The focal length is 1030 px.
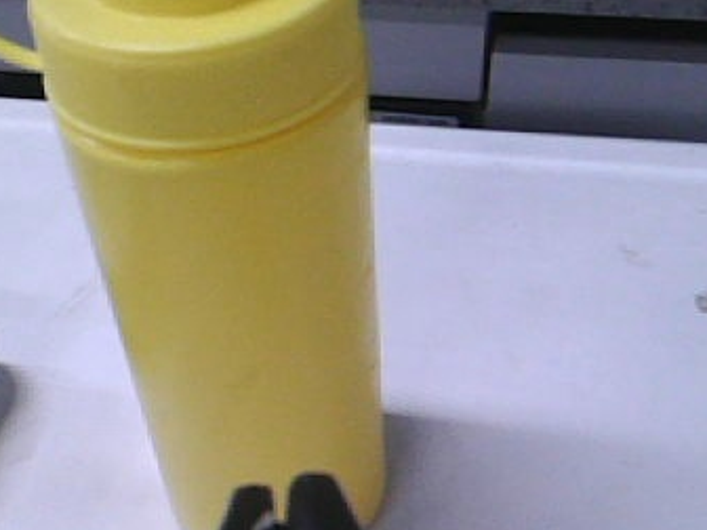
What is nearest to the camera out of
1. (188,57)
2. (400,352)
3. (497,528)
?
(188,57)

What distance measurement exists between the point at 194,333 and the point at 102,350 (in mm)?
154

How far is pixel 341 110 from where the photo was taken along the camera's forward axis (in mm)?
195

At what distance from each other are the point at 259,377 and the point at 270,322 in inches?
0.63

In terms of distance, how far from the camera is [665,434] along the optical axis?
1.035ft

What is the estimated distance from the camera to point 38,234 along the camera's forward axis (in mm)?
395

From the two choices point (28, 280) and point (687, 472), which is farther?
point (28, 280)

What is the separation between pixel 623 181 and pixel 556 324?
0.086m

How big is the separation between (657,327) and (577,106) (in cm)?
12.5

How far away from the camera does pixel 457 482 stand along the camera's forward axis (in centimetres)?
30.4

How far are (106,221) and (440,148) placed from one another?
25.8 cm

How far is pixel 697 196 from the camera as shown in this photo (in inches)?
15.75

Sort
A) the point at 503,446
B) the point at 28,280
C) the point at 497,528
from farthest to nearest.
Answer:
the point at 28,280
the point at 503,446
the point at 497,528

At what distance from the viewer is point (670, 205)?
0.396m

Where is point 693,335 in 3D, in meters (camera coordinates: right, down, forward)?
(0.110, 0.023, 0.346)

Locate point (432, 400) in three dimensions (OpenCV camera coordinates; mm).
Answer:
(25, 43, 328)

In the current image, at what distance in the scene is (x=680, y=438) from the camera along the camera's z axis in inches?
12.36

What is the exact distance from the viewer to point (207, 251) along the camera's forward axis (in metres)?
0.190

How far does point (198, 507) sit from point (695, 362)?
169 mm

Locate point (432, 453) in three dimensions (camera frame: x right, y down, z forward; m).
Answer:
(0.023, 0.056, 0.312)

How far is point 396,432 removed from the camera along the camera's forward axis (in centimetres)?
31.8

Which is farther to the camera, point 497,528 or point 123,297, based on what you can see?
point 497,528
